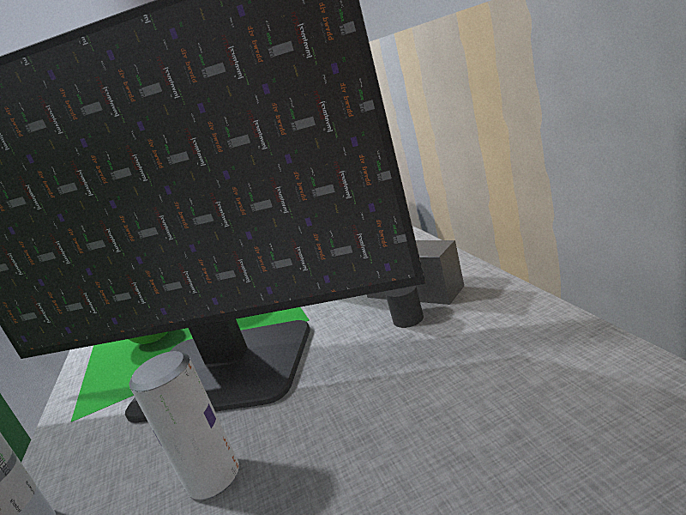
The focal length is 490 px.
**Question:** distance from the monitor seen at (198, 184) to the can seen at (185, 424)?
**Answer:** 25.6 cm

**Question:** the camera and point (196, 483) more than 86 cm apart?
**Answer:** No

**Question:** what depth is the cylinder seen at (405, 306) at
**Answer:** 60.9 cm

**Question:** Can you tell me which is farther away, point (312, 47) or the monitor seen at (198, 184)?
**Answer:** The monitor seen at (198, 184)

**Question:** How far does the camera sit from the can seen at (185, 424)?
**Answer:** 41.5 cm

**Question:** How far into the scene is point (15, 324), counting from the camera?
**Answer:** 65.4 cm

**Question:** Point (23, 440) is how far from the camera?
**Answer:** 115.6 cm

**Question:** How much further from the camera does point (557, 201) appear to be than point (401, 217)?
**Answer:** 10.6 cm

